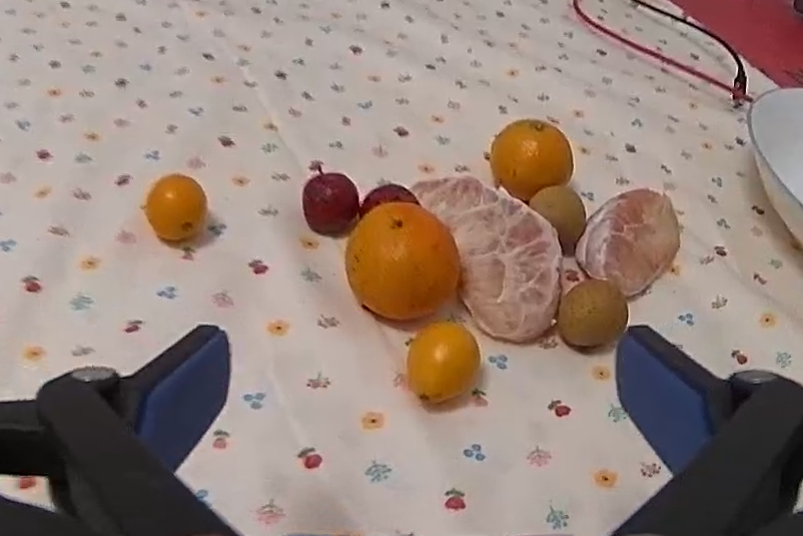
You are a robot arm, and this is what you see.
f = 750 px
[request] Is the width of the small orange located at <399, 248> above 2 centimeters? Return JSON.
[reply] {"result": true}
[request] Check which of the small orange located at <399, 248> and the big orange located at <534, 157> is farther from the camera. Return JSON.
[reply] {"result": "big orange"}
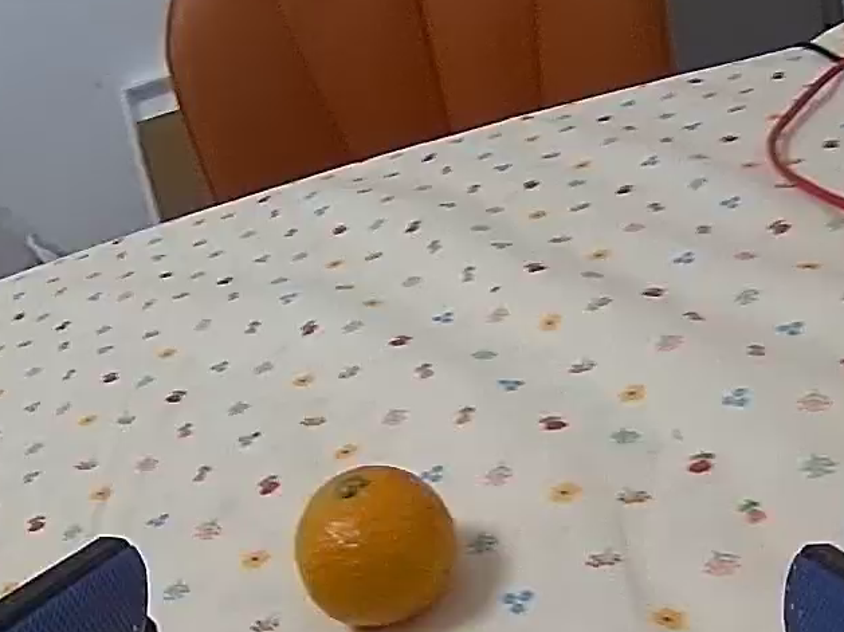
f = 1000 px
[request] Is the width of the orange located at <376, 534> above 6 centimeters? Return JSON.
[reply] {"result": false}
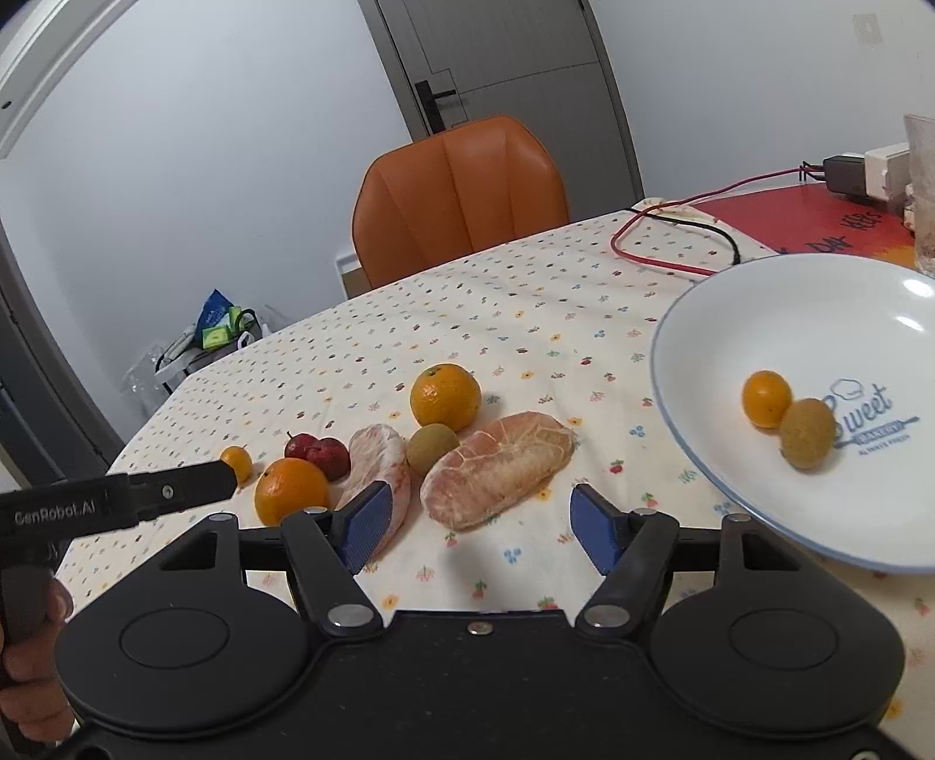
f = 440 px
[request] Is the width of the peeled pomelo segment located at <514, 452> above 6.3 centimeters? Return JSON.
[reply] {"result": false}
